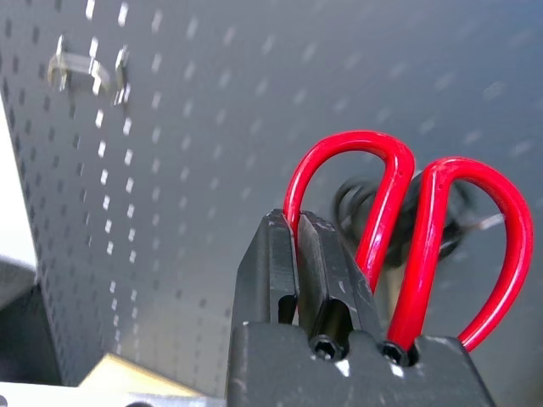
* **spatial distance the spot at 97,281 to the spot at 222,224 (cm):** 17.5
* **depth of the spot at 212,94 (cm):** 20.4
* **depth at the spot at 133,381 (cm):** 37.7
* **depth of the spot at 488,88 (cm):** 15.6
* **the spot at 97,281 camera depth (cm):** 33.5
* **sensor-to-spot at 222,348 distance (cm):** 31.4
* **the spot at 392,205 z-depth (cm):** 9.3
